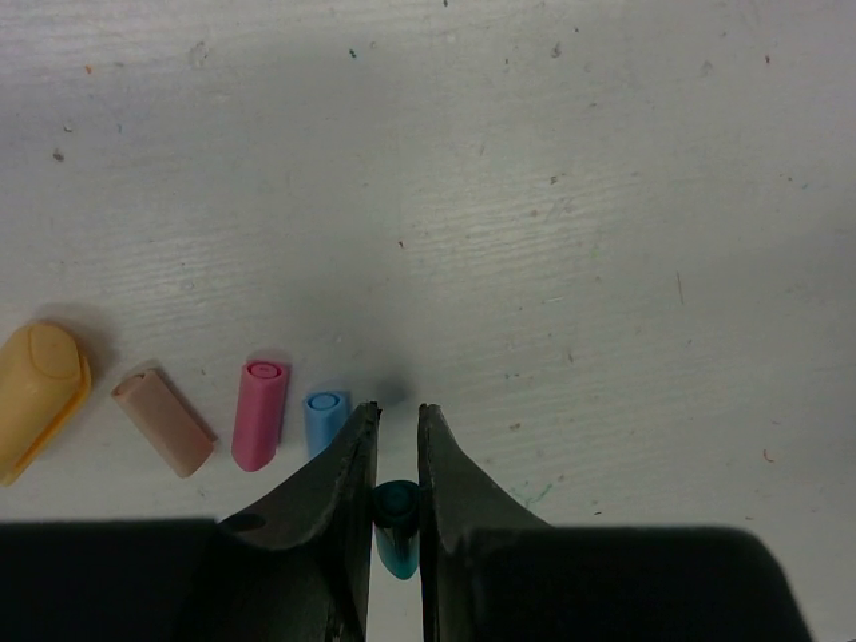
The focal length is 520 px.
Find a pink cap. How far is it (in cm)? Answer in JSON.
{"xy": [254, 440], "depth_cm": 15.0}
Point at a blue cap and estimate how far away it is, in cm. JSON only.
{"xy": [325, 411], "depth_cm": 15.1}
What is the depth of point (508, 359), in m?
0.162
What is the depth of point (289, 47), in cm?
11.6
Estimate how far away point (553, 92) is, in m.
0.130
